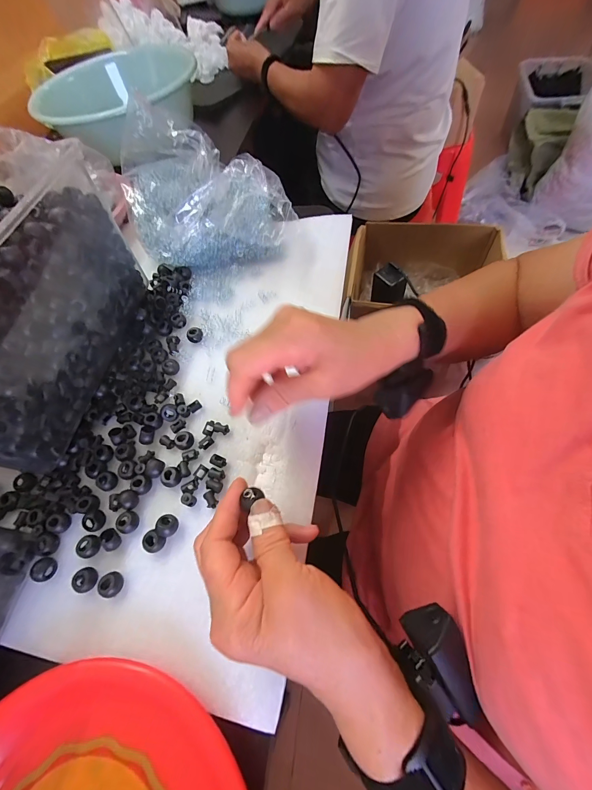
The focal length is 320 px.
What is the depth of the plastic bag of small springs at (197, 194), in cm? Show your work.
Edges: (133, 95), (278, 255)
True span ≈ 26.7 cm
Apparent span = √((278 − 133)² + (255 − 95)²) = 216 px
Distance = focal length × true span / apparent span = 320 × 26.7 / 216 = 39.6 cm
